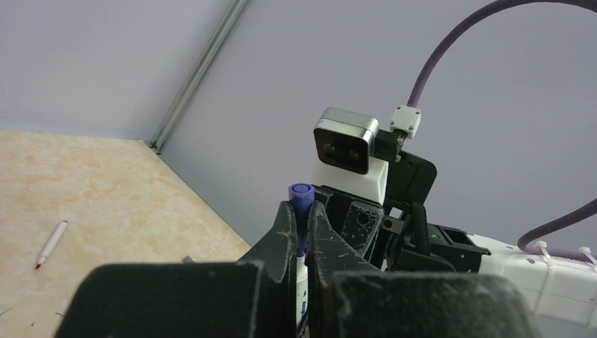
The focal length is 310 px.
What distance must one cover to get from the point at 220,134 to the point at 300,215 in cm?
71.4

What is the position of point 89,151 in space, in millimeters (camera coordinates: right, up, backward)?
(-432, 36, -607)

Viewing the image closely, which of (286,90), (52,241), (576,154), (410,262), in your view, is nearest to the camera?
(410,262)

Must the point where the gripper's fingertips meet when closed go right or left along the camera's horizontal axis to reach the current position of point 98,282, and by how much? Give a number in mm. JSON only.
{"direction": "left", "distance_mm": 22}

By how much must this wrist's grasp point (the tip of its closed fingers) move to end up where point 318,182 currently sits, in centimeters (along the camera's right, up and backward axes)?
(1.2, 0.9, -9.1)

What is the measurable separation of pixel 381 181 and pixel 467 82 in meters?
0.487

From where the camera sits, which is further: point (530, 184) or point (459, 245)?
point (530, 184)

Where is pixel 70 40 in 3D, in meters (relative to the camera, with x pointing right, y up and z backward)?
(-0.409, 0.225, -0.526)

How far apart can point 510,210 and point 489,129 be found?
16.0 centimetres

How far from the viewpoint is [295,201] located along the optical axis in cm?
13.7

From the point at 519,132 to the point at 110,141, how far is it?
2.798 ft

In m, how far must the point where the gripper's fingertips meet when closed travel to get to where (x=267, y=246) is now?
0.061

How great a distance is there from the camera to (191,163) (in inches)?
32.58

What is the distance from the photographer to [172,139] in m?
0.849

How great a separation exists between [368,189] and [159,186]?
1.831ft

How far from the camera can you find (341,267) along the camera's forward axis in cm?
7.5

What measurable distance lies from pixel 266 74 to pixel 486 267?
62.7 centimetres

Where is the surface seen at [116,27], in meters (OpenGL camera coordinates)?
(-0.357, 0.269, -0.573)

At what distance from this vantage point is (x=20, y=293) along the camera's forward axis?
0.326 meters

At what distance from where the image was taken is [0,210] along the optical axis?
1.279 feet

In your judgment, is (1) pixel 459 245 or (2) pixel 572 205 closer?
(1) pixel 459 245

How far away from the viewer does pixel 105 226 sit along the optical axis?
47.4 cm

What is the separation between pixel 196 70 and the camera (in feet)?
2.587

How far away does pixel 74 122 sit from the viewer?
62.6 centimetres

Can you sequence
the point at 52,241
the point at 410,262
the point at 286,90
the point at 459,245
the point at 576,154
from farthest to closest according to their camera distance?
the point at 286,90 > the point at 576,154 > the point at 52,241 > the point at 459,245 > the point at 410,262

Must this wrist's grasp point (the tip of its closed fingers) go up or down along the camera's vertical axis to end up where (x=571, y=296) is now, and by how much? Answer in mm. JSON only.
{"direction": "down", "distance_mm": 94}

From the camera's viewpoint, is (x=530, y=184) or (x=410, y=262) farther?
(x=530, y=184)
